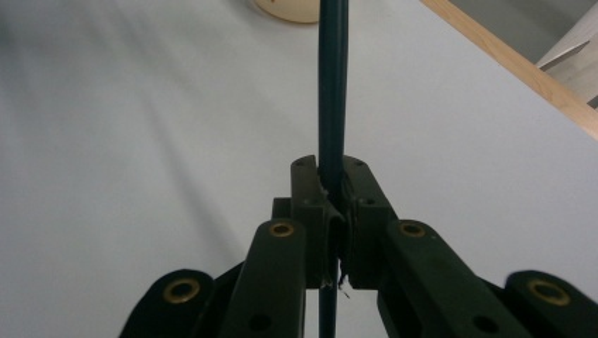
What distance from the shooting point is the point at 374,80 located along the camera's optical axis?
277mm

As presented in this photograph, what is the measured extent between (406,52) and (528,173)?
0.159 metres

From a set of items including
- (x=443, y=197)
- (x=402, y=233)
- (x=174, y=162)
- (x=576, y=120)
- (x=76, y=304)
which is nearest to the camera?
(x=402, y=233)

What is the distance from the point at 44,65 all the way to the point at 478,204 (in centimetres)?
32.7

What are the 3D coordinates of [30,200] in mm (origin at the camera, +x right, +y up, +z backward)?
(-145, -17, -164)

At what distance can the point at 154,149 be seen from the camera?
0.195 metres

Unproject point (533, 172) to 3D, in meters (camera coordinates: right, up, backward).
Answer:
(0.195, -0.003, -0.251)

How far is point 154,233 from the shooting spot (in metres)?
0.167

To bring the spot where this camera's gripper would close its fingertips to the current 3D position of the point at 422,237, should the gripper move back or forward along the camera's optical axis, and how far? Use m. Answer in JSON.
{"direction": "back", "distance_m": 0.043}

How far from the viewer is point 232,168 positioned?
0.653ft

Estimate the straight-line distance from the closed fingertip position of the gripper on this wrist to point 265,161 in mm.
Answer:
100

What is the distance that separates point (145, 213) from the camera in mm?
172

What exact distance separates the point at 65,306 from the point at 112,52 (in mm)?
184

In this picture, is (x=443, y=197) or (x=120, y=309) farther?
(x=443, y=197)

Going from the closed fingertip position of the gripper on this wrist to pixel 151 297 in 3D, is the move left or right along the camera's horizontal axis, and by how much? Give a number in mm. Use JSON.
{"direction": "left", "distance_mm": 35}

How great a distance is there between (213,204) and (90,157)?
8.1cm

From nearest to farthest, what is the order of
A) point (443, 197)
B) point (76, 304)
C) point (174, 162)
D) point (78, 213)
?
point (76, 304)
point (78, 213)
point (174, 162)
point (443, 197)

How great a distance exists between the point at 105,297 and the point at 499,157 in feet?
0.954

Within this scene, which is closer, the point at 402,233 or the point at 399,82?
the point at 402,233

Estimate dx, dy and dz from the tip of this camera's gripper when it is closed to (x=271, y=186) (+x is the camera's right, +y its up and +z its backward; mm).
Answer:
(-26, -5, -84)

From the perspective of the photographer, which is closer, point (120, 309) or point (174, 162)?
point (120, 309)

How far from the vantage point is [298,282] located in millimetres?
55

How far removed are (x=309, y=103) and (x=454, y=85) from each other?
0.156 meters

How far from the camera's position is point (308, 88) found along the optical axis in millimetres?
256

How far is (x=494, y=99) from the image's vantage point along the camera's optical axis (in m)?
0.298

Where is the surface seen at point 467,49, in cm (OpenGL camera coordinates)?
(18.9, 13.3, -34.0)

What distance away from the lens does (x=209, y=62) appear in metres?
0.251
